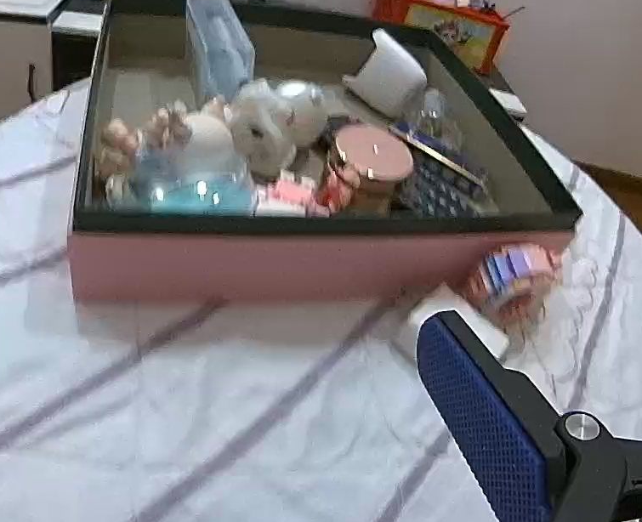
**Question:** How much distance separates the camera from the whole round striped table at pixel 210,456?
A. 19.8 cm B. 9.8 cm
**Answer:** A.

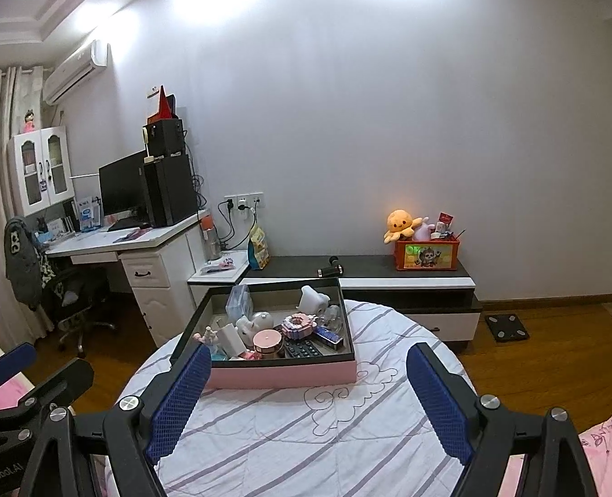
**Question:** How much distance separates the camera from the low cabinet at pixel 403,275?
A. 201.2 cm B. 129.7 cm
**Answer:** B.

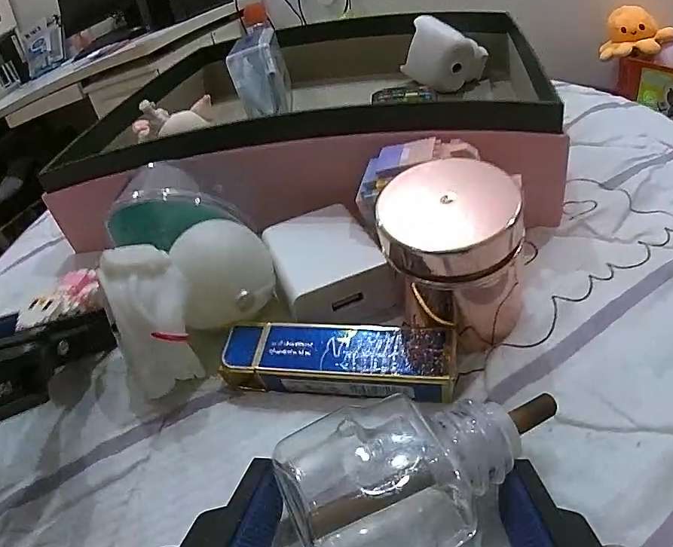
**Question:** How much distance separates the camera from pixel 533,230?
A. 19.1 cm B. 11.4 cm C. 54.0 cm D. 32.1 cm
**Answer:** A.

